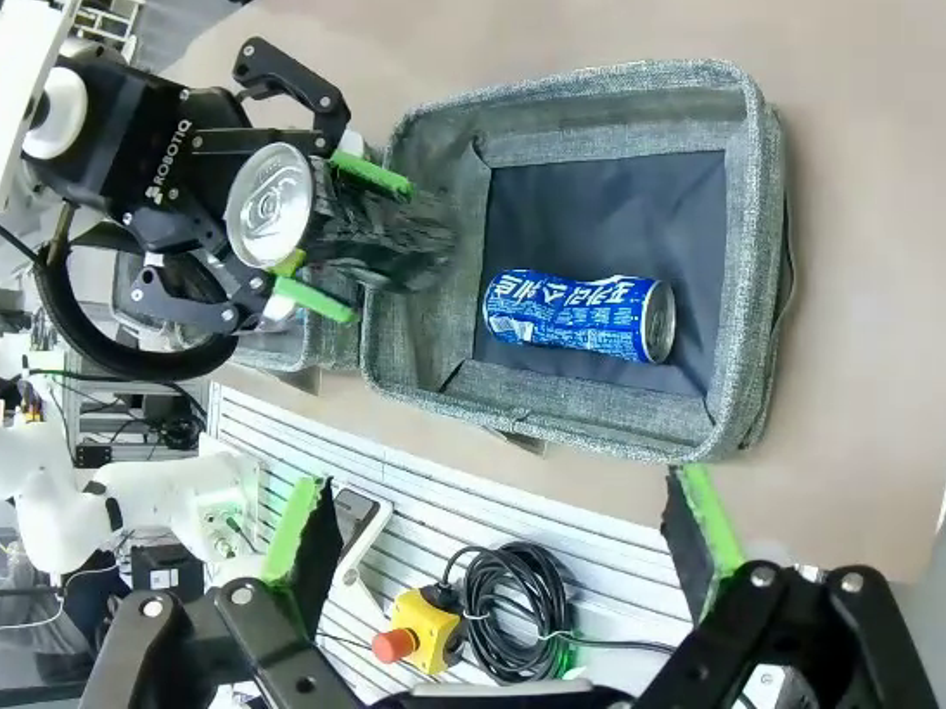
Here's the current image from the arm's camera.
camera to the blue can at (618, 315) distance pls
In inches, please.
14.7in
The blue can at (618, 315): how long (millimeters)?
135mm
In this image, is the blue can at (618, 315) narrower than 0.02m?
no
